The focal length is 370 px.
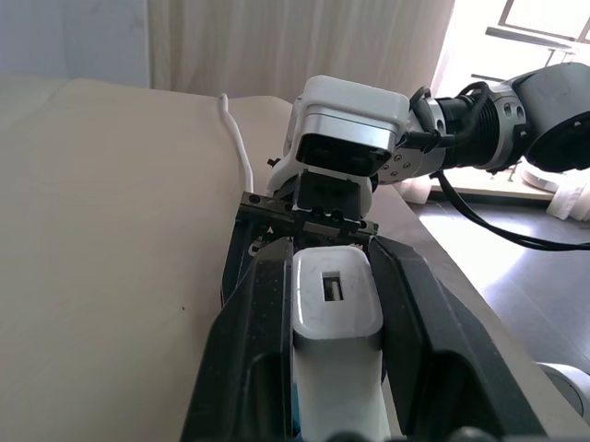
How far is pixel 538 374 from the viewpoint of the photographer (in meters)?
0.218

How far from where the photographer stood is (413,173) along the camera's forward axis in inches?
11.55

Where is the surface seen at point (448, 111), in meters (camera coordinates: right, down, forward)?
(0.119, -0.087, 0.280)

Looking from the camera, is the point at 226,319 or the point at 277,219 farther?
the point at 277,219

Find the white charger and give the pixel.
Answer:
(337, 308)

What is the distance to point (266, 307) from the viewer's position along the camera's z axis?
0.068m

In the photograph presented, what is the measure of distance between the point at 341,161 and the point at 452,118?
0.146 m

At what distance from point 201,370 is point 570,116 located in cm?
30.5

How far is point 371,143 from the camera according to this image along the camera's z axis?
153 millimetres

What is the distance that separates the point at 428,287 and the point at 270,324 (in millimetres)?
32

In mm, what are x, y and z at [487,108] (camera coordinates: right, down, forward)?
(149, -89, 280)

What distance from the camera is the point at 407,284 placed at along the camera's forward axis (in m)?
0.073

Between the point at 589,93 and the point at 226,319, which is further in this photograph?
the point at 589,93

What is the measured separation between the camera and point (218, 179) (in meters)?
0.375

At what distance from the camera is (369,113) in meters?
0.153

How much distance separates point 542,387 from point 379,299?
0.635 ft

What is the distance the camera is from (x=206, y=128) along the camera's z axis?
1.618ft

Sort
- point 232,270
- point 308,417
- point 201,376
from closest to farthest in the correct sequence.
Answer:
point 201,376, point 308,417, point 232,270
